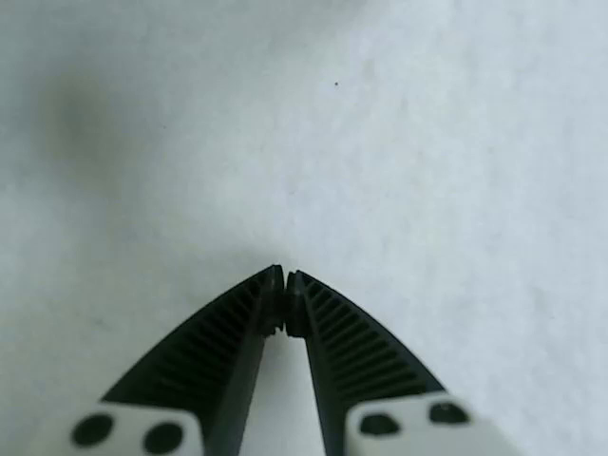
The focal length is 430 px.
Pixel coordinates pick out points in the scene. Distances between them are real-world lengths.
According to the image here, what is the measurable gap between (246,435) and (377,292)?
0.208 feet

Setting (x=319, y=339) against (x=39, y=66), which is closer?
(x=319, y=339)

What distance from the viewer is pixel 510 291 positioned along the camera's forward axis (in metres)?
0.139

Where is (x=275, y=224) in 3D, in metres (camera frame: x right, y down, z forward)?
(-0.013, -0.001, 0.145)

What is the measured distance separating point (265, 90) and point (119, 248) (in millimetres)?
74

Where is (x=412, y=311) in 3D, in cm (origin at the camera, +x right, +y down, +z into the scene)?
(3.2, 2.7, 14.0)

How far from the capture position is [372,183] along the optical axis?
0.472 feet

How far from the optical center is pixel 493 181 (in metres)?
0.142

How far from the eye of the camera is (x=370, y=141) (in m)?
0.145

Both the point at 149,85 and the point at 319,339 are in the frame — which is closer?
the point at 319,339

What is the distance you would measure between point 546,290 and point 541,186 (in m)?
0.034

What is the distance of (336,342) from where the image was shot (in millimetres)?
102

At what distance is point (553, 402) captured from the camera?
0.447ft

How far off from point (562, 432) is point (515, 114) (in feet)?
0.341

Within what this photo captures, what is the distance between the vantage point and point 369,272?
0.142m

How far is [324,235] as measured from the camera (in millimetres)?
144

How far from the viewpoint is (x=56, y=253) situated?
147mm

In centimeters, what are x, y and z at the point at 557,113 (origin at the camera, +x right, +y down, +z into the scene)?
(8.1, -3.8, 14.4)

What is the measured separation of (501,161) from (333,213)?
5.8 cm

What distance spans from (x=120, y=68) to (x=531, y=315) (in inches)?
6.39

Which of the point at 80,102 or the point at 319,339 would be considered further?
the point at 80,102
